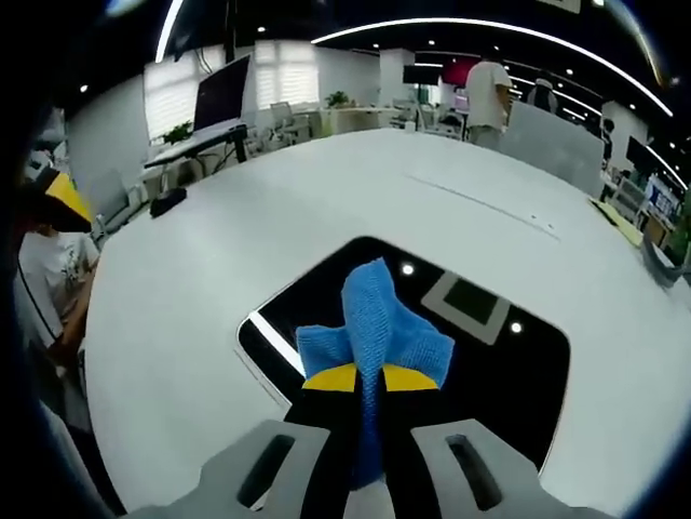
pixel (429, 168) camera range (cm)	43.7
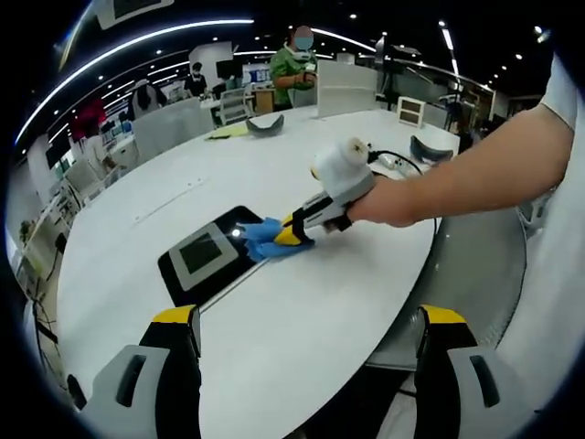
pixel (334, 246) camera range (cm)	33.8
